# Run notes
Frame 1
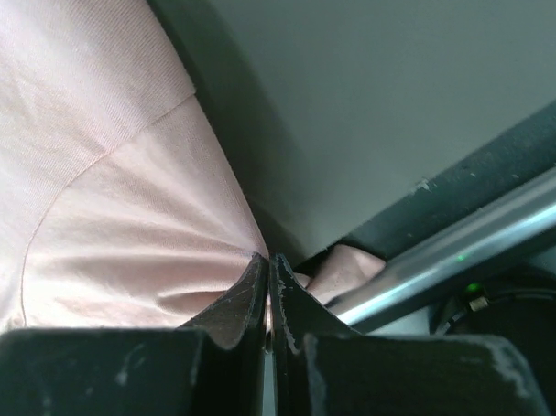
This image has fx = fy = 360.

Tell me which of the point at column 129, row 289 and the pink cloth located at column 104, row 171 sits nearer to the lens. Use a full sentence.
Looking at the point at column 129, row 289 and the pink cloth located at column 104, row 171, the camera sits closer to the pink cloth located at column 104, row 171.
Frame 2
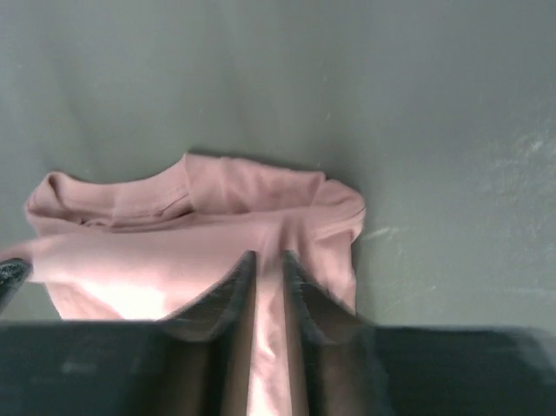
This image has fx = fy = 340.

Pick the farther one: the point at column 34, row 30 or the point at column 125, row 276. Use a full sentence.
Looking at the point at column 34, row 30 and the point at column 125, row 276, the one further back is the point at column 34, row 30.
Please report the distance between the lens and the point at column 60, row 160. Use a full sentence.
From the lens, the point at column 60, row 160 is about 10.8 inches away.
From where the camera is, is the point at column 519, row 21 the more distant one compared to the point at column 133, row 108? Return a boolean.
false
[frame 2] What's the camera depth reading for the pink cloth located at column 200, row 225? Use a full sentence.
Along the camera's viewing axis, the pink cloth located at column 200, row 225 is 8.3 inches out.
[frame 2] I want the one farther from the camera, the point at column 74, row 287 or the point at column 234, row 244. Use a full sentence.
Checking the point at column 74, row 287 against the point at column 234, row 244, the farther from the camera turns out to be the point at column 74, row 287.
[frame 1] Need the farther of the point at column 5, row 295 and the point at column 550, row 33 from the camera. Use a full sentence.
As for the point at column 5, row 295 and the point at column 550, row 33, the farther away is the point at column 5, row 295.
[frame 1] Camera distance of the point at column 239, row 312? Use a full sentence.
The point at column 239, row 312 sits 3.3 inches from the camera.
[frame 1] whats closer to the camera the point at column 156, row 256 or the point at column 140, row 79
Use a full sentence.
Between the point at column 156, row 256 and the point at column 140, row 79, the lens is nearest to the point at column 140, row 79.
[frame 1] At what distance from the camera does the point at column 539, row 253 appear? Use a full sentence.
The point at column 539, row 253 lies at roughly 5.9 inches from the camera.
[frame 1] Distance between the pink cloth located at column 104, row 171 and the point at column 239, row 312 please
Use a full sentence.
The real-world distance between the pink cloth located at column 104, row 171 and the point at column 239, row 312 is approximately 3.8 inches.
